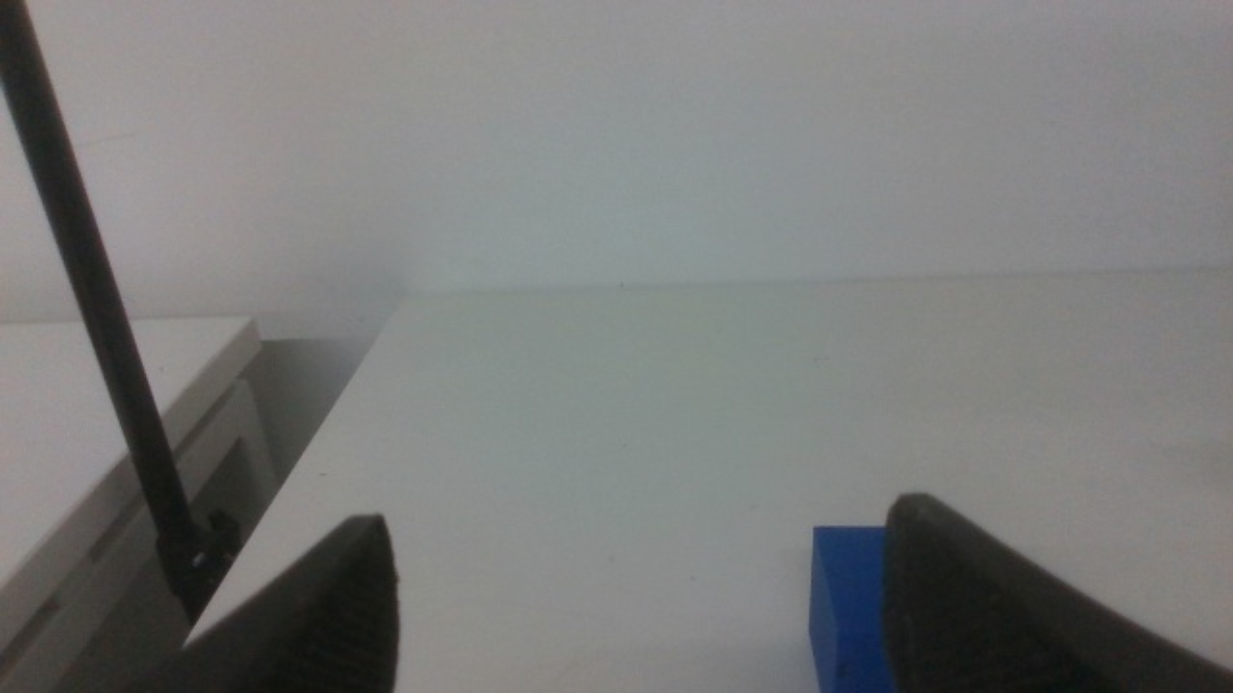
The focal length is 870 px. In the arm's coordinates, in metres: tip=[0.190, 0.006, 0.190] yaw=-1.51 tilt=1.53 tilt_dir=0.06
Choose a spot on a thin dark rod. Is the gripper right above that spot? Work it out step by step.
Thin dark rod: at (27, 83)
Going straight down, the gripper lands: below the picture
Gap right in the picture ≈ -0.252 m
Gap up in the picture ≈ 0.290 m
Picture right, in the arm's axes = (cos(yaw), sin(yaw)) = (cos(-1.51), sin(-1.51)) = (0.061, -0.998)
Picture up, in the arm's axes = (-sin(yaw), cos(yaw)) = (0.998, 0.061)
Move = gap right × picture right + gap up × picture up = -0.252 × (0.061, -0.998) + 0.290 × (0.998, 0.061) = (0.274, 0.269) m
Goal = tip + move = (0.190, 0.006) + (0.274, 0.269) = (0.464, 0.275) m
Length of the move = √(0.274² + 0.269²) = 0.384 m
Lined up (within 0.02 m)? 0.384 ≥ 0.02, so no
